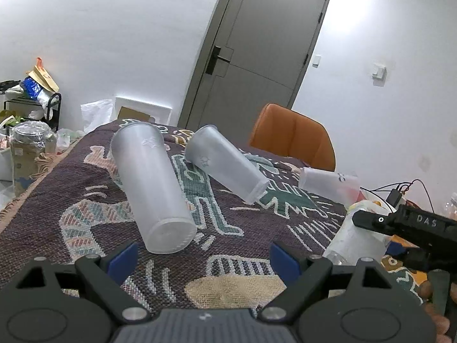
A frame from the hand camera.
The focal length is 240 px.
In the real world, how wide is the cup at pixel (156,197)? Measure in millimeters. 61mm
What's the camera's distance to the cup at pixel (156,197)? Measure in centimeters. 24.0cm
